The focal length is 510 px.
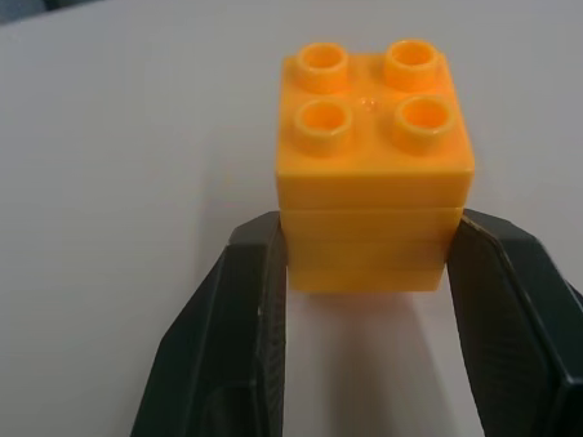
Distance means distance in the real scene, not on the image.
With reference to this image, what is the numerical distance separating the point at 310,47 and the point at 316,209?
1.23 inches

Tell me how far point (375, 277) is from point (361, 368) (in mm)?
18

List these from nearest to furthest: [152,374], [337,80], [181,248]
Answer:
1. [152,374]
2. [337,80]
3. [181,248]

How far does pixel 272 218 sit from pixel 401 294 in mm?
34

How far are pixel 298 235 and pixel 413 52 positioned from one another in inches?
1.59

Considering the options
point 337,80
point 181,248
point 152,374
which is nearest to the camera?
point 152,374

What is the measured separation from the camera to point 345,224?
9.0cm

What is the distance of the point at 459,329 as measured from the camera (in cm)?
9.4

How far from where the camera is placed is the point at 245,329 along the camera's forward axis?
0.066 m

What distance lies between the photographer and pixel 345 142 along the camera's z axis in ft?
0.266

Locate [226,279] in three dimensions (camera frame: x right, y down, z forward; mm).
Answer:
(-9, 9, 74)

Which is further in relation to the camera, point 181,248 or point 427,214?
point 181,248

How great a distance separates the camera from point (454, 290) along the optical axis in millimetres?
95

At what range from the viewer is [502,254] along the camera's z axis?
75 mm

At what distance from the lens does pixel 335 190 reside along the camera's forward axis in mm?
83

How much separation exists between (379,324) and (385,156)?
0.041 meters

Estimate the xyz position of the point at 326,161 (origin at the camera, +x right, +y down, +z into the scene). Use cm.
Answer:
(0.6, -0.9, 8.1)

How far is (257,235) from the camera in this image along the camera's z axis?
86mm

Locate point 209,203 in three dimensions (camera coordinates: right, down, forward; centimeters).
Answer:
(-2.2, -0.4, 13.6)

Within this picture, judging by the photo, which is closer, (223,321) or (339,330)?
(223,321)

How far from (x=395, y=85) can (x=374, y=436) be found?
65 millimetres

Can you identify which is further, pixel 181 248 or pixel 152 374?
pixel 181 248

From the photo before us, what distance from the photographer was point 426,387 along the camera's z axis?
0.100m
